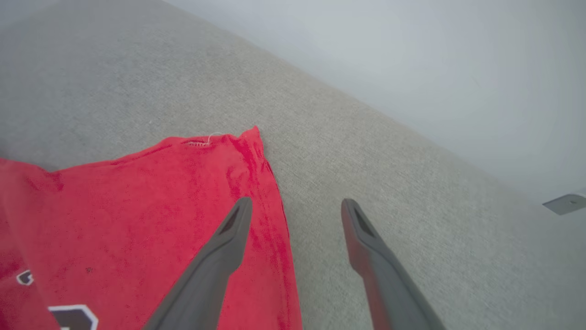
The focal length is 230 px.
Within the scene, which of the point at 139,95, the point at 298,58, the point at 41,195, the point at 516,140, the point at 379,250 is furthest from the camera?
the point at 298,58

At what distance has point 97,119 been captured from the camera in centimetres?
24.5

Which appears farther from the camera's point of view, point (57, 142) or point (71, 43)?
point (71, 43)

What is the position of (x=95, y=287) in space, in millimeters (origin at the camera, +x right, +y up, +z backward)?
(-139, -87, -155)

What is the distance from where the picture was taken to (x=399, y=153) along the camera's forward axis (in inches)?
10.65

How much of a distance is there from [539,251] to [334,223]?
9.15 inches

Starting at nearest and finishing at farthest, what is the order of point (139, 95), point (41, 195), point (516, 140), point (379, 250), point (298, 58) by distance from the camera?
point (379, 250) < point (41, 195) < point (139, 95) < point (516, 140) < point (298, 58)

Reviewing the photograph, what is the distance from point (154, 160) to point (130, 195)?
40 millimetres

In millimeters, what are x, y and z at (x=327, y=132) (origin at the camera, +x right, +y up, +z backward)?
(42, 38, -272)

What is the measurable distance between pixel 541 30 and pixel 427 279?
32.1 cm

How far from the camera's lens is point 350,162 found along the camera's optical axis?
25.2 cm

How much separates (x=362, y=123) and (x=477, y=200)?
158 mm

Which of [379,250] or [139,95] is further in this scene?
[139,95]

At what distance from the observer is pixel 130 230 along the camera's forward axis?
0.583ft

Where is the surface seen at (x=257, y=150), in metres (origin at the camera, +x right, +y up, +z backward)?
(-0.035, 0.014, -0.238)

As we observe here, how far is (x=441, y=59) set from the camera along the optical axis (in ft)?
1.106

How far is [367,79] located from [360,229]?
405 mm

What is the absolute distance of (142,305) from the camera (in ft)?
0.501

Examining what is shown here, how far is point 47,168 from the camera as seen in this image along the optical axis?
21.4 cm

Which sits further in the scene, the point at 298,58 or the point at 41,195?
the point at 298,58

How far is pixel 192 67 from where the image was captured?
11.96 inches

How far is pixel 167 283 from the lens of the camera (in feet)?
0.530

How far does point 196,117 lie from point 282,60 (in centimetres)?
16.2
